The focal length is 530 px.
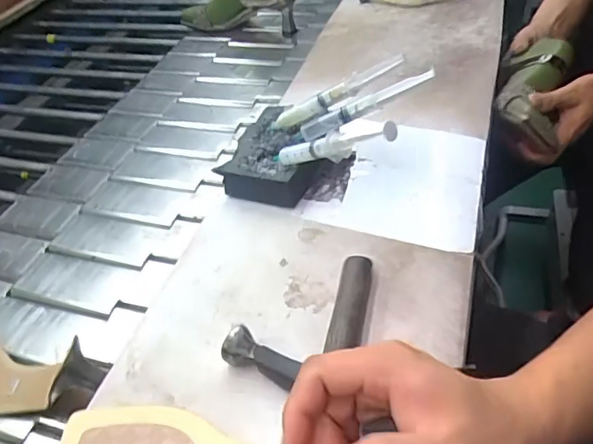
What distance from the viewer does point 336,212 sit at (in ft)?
1.649

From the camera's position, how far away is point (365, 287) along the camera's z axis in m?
0.413

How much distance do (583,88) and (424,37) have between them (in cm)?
22.1

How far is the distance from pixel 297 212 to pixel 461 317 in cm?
18.0

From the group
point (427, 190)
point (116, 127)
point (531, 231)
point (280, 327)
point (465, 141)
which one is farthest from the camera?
point (531, 231)

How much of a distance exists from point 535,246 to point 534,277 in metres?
0.086

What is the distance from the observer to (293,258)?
18.15 inches

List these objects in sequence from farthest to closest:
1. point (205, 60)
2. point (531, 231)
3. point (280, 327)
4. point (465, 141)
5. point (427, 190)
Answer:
point (531, 231) > point (205, 60) > point (465, 141) > point (427, 190) > point (280, 327)

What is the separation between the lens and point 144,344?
410 mm

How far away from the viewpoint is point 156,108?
0.792 metres

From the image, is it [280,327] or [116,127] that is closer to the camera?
[280,327]

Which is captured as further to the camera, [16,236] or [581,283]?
[581,283]

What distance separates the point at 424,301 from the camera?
16.34 inches

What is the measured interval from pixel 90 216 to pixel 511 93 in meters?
0.521

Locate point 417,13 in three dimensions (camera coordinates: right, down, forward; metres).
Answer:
(0.187, -0.321, 0.812)

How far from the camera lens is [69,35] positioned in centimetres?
109.1

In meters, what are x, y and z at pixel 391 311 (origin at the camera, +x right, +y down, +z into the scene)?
(0.074, 0.070, 0.411)

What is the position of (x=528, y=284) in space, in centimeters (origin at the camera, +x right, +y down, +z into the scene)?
(61.1, 16.5, 139.2)

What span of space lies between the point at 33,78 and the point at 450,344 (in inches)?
35.11

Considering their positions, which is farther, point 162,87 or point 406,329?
point 162,87

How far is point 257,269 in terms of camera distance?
0.458 meters

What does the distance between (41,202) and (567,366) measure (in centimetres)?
59.3

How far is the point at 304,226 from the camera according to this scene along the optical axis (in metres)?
0.487
